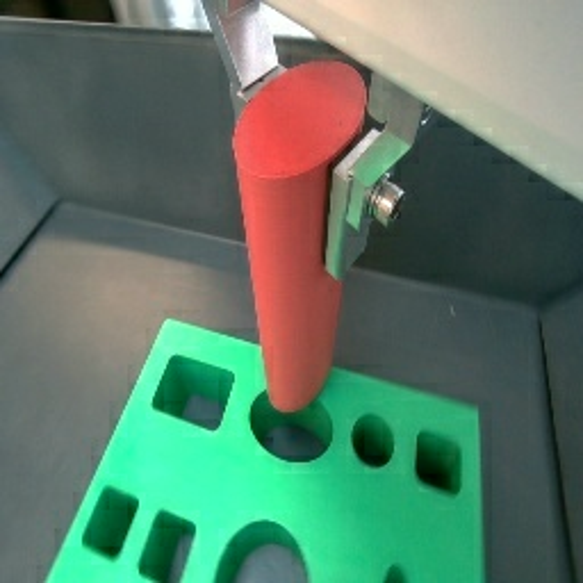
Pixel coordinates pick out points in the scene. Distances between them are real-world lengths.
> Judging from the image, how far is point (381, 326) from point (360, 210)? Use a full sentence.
The 3D distance between point (381, 326) and point (360, 210) comes to 230 mm.
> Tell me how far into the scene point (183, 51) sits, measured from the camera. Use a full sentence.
The distance from the camera to point (183, 51) is 309 mm.
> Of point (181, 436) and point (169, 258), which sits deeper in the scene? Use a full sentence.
Between point (181, 436) and point (169, 258), the one lying at greater depth is point (169, 258).
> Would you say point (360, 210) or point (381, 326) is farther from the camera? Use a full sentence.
Seen from the camera, of point (360, 210) and point (381, 326) the further one is point (381, 326).
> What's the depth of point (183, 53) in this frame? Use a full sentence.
Point (183, 53) lies at roughly 311 mm from the camera.
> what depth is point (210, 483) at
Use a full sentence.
Point (210, 483) sits 220 mm from the camera.
